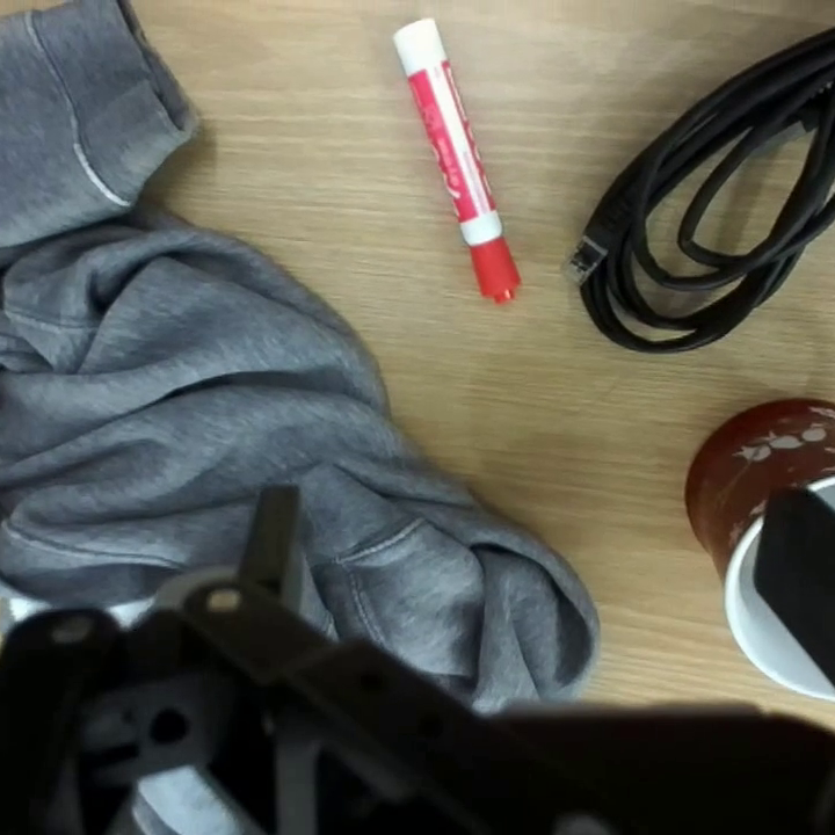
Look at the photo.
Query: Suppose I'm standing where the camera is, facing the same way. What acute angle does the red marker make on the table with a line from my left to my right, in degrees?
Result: 70 degrees
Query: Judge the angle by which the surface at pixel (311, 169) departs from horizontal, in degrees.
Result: 0 degrees
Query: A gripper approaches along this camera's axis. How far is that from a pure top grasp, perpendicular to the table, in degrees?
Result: 20 degrees
